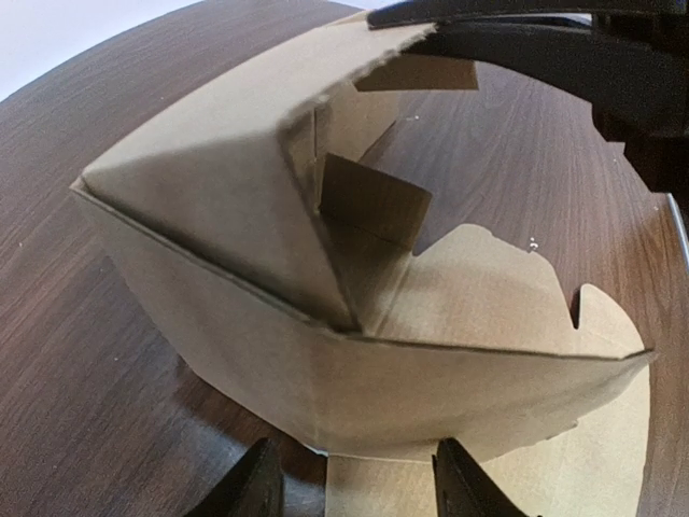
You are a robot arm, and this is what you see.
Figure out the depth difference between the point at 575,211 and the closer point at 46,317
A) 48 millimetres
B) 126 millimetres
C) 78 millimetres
B
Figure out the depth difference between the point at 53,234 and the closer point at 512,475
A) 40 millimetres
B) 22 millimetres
B
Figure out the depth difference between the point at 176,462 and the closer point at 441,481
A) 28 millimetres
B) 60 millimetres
A
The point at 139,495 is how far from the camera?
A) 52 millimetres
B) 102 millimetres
B
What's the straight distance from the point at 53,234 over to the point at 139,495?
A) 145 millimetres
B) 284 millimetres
A
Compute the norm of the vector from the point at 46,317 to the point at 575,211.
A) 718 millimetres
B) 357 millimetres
B
